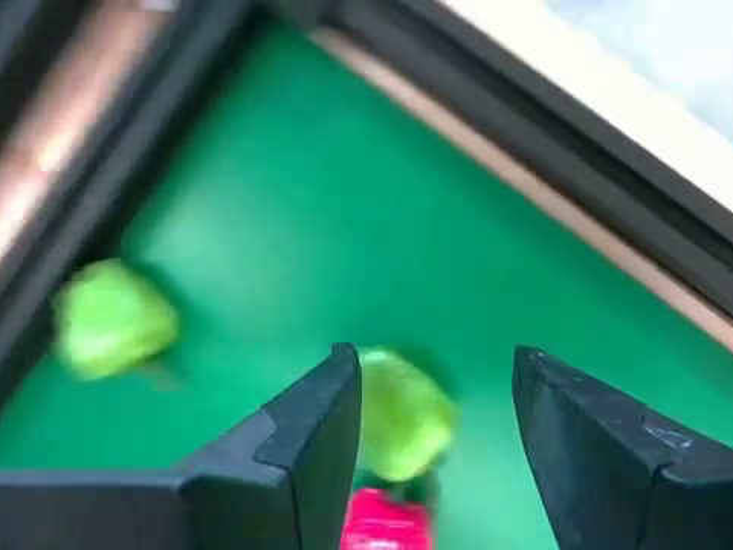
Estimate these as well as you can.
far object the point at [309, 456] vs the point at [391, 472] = The point at [391, 472]
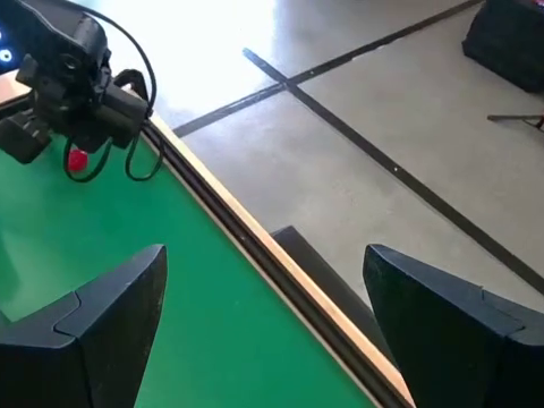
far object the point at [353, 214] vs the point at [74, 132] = The point at [353, 214]
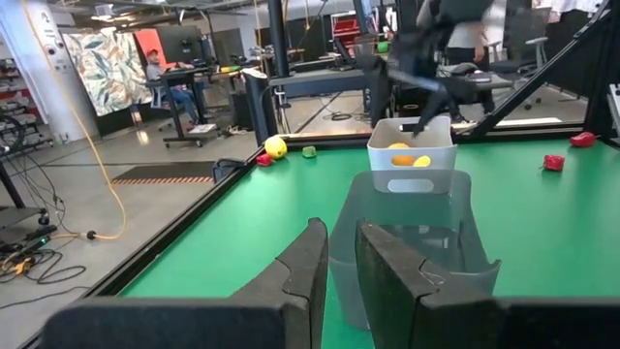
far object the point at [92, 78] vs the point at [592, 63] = The point at [92, 78]
